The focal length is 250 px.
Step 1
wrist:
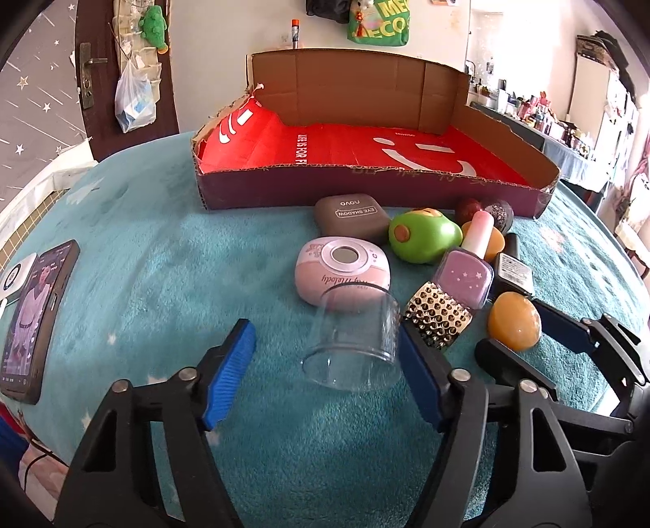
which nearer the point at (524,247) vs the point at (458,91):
The point at (524,247)
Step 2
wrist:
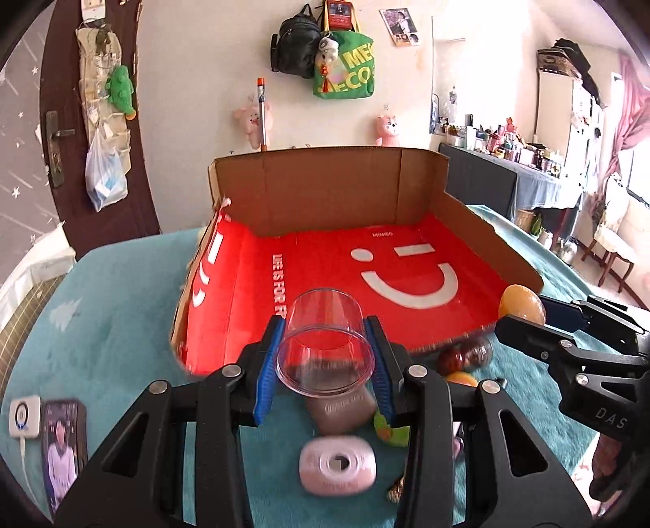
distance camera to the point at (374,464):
0.123m
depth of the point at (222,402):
0.062m
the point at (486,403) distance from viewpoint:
0.055m
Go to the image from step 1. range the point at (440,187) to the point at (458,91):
0.312m
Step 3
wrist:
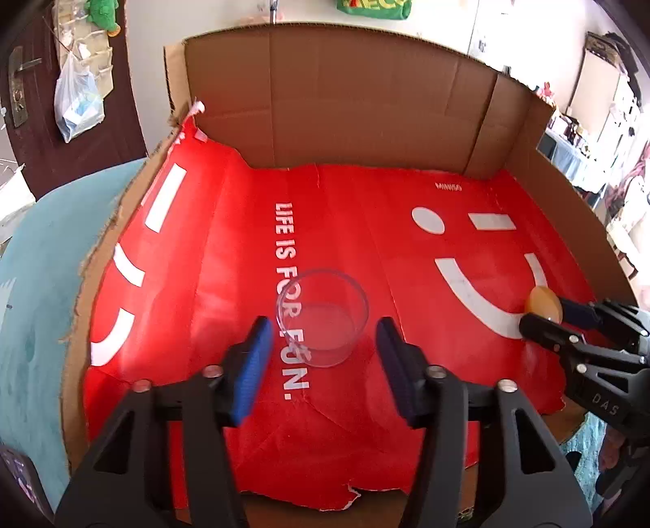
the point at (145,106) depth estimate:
0.852m
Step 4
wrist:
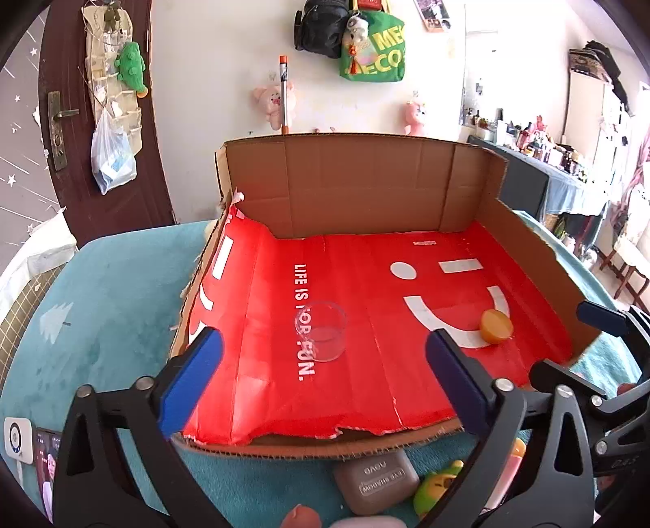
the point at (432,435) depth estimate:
0.110m
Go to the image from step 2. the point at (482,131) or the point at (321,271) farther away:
The point at (482,131)
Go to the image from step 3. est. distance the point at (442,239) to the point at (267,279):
0.137m
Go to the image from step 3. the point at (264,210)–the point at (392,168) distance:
0.140m
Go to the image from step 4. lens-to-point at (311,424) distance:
0.146m
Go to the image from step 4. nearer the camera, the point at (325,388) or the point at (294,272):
The point at (325,388)
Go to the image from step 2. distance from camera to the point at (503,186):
0.998m
